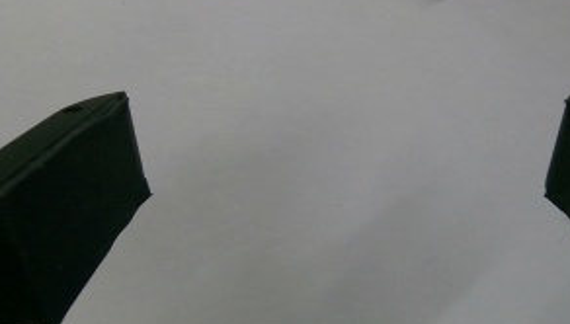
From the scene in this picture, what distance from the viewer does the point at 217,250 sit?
0.17 meters

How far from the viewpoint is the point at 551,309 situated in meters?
0.15

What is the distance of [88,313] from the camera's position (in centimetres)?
16.6

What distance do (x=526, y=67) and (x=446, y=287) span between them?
0.13m

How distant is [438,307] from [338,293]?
0.04 m

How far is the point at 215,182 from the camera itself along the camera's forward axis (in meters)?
0.19

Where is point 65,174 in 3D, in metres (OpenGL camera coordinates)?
(-0.036, -0.002, -0.073)

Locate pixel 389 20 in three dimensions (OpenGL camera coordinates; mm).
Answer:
(62, 85, -246)

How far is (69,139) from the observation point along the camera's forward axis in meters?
0.07

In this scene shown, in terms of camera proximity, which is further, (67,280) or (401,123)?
(401,123)

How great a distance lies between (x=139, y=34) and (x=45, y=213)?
212 millimetres

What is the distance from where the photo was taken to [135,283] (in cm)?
17.1

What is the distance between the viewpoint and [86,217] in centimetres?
7.8

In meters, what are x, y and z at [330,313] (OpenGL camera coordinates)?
(0.017, -0.056, -0.157)

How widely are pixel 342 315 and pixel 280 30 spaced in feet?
0.54

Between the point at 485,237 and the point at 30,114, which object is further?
the point at 30,114

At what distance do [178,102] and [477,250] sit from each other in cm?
15.8

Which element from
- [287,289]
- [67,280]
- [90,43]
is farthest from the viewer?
[90,43]

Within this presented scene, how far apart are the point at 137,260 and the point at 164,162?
0.154 feet

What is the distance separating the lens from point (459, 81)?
0.703ft

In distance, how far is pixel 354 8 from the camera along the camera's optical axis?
0.25m

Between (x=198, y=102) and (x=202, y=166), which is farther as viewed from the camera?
(x=198, y=102)

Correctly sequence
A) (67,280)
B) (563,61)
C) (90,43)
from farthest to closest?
1. (90,43)
2. (563,61)
3. (67,280)
